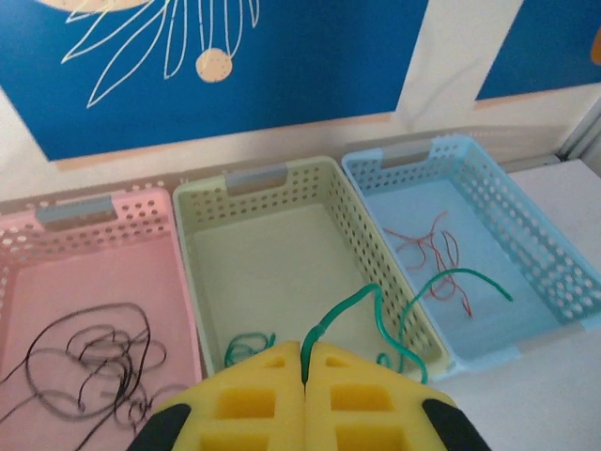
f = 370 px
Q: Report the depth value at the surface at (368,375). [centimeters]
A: The camera is 7.3 centimeters from the surface at (368,375).
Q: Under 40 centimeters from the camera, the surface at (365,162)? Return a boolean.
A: false
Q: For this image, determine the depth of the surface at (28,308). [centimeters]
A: It's 41.6 centimeters away.
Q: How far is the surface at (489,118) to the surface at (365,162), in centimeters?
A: About 21.8 centimeters, straight-line.
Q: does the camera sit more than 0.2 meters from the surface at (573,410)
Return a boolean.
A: true
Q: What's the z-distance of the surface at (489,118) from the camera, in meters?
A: 0.553 meters, roughly.
